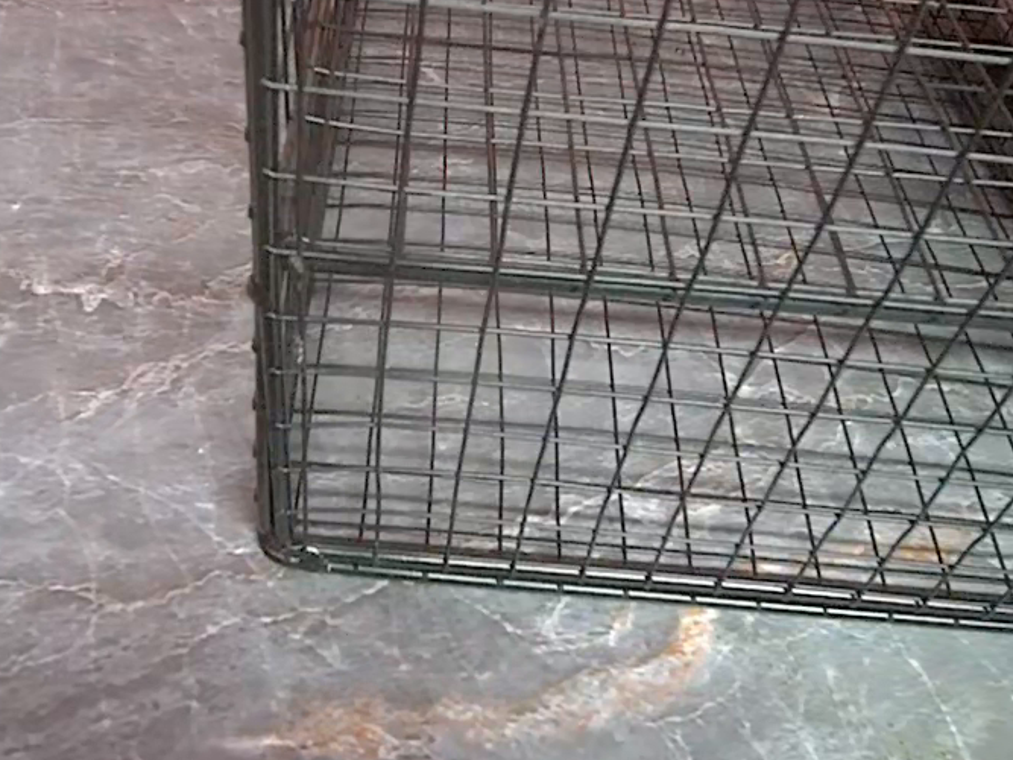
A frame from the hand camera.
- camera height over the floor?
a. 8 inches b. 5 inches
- a
